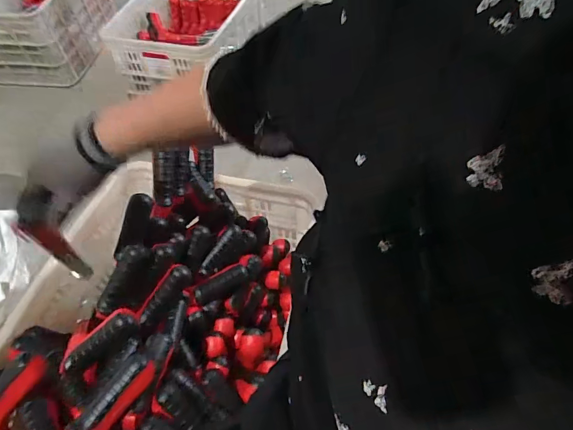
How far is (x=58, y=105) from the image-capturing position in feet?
5.055

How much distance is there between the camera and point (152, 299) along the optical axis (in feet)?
1.874

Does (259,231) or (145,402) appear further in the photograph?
(259,231)

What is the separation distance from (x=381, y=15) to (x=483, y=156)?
17.6cm

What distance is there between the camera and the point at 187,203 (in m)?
0.667

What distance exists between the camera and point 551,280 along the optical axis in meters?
0.153

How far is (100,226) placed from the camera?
0.755 m

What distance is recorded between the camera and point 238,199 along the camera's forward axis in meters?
0.793

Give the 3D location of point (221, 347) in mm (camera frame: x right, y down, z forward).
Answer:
(-108, 218, 635)

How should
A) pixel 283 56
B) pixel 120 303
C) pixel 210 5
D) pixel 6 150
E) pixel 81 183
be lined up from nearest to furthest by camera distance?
pixel 283 56, pixel 81 183, pixel 120 303, pixel 6 150, pixel 210 5

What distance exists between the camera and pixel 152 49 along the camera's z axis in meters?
1.108

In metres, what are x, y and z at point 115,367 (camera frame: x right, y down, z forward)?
(-0.222, 0.197, 0.498)

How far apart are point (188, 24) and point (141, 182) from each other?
96.1 cm

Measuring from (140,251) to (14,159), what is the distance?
1000 mm

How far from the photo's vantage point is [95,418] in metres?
0.423

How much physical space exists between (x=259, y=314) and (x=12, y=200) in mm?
1012

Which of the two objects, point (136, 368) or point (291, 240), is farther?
point (291, 240)

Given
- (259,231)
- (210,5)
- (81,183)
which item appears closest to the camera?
(81,183)

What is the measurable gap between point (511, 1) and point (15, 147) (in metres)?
1.467

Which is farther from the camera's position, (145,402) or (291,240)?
(291,240)

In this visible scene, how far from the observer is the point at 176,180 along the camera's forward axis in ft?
2.112

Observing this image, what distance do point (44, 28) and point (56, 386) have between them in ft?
4.271

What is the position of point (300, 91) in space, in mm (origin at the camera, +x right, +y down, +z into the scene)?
(12, -107, 334)
